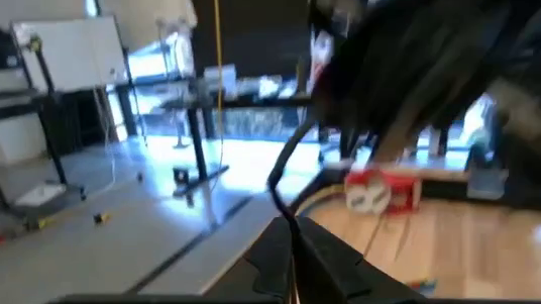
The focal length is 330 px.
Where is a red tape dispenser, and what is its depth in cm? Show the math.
Pixel: (382, 192)
Edges: (345, 191), (420, 191)
Size in pixels = 420 − 345 = 75 px
Real size ≈ 13.1 cm
Distance from the camera = focal length × real size / size in pixels = 330 × 13.1 / 75 = 57.6 cm
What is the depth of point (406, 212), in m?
0.60
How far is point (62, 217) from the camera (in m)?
2.81
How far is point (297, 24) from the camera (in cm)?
315.1
